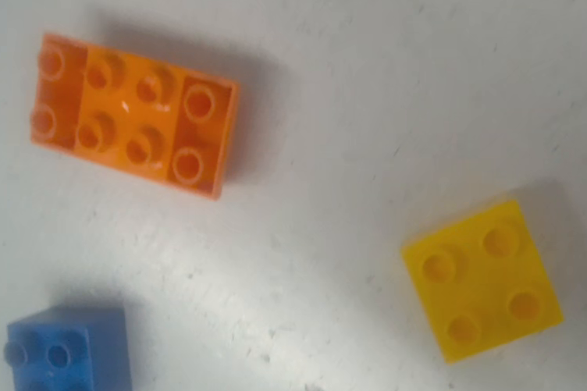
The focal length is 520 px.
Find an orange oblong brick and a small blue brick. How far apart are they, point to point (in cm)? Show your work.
Orange oblong brick: pixel (134, 112), depth ≈ 14.9 cm
Small blue brick: pixel (66, 346), depth ≈ 15.9 cm
Gap across the image ≈ 6.9 cm
Depth gap = 15.9 − 14.9 = 1.0 cm
Distance = √(gap across the image² + depth gap²) = √(6.9² + 1.0²) = 7.0 cm
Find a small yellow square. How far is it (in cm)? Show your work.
Position in the image: (478, 271)
Edges: (423, 307), (540, 259)
Size in pixels = √((540 − 423)² + (307 − 259)²) = 126 px
Actual size ≈ 3.0 cm
Distance from the camera = focal length × actual size ÷ size in pixels = 520 × 3.0 ÷ 126 = 12.4 cm
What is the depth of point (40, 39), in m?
0.174
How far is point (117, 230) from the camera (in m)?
0.174
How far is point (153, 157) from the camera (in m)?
0.145
